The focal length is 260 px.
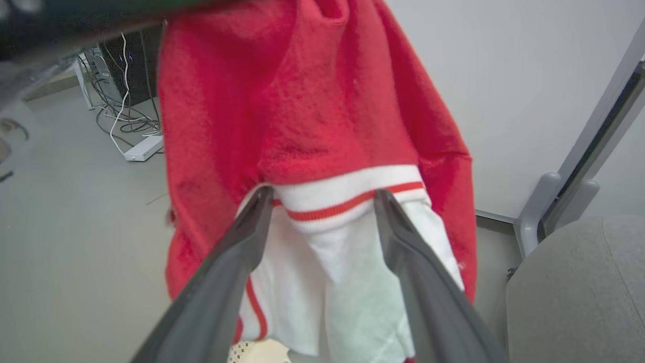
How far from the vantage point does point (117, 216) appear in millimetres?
843

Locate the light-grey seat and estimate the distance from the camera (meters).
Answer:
(584, 294), 0.287 meters

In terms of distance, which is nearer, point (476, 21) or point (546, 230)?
point (476, 21)

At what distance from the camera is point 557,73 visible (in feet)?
1.560

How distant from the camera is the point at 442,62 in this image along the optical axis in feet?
1.799

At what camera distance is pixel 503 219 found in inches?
27.79

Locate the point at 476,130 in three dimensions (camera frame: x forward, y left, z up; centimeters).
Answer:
(60.1, -37.0, 12.2)

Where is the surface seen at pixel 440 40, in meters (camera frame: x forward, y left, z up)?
(0.527, -0.250, 0.298)

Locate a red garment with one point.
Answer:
(317, 100)

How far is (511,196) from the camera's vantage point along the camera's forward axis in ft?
2.164

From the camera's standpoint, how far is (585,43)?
1.418 ft

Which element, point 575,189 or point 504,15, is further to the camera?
point 575,189

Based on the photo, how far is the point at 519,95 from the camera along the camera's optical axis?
524 millimetres

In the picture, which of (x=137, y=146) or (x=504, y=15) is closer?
(x=504, y=15)

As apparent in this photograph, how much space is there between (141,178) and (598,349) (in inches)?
50.78

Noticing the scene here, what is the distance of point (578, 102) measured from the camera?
0.487 m

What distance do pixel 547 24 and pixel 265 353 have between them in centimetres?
82.7

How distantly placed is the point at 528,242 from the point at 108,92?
225.6cm

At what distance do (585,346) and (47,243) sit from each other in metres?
1.244
